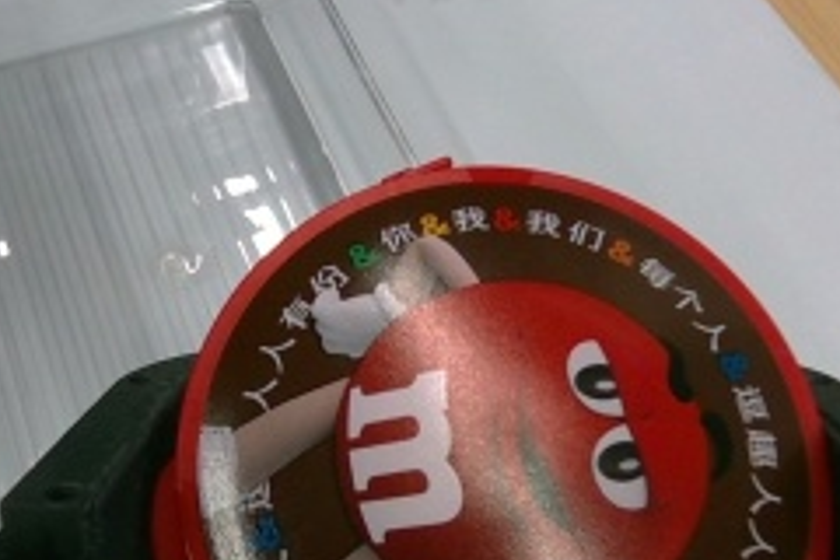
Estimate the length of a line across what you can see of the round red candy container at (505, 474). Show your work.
Actual span: about 6.8 cm
Edge pixels: (169, 467), (824, 467)
Span in the image = 824 - 169 = 655 px
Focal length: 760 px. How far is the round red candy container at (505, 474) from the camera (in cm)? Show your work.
Depth = focal length * actual span / span in the image = 760 * 6.8 / 655 = 7.9 cm
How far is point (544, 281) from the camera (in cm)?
8.6
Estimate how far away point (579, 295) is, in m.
0.085
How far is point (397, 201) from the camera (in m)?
0.087
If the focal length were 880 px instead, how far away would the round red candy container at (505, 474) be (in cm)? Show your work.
Depth = focal length * actual span / span in the image = 880 * 6.8 / 655 = 9.1 cm
